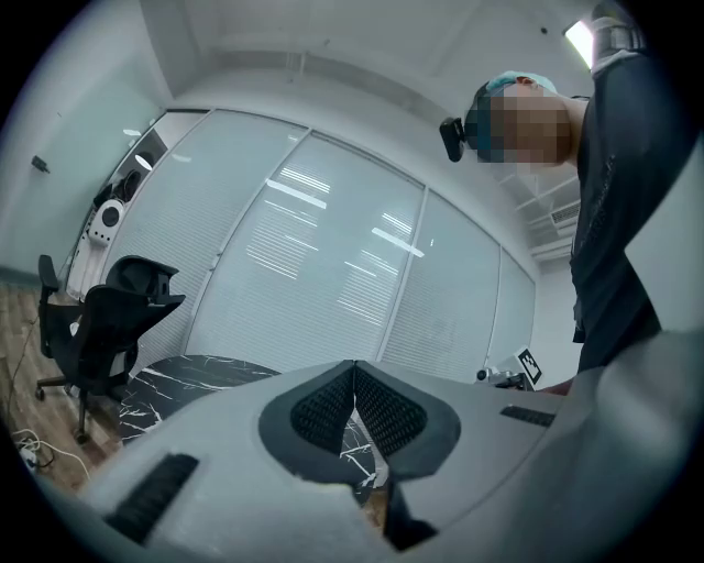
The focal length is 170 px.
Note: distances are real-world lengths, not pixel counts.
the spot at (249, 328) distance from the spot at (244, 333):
0.040 m
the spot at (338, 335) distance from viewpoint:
0.903 m
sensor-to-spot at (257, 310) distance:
0.815 m
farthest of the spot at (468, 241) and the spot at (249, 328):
The spot at (468, 241)
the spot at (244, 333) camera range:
0.777 m
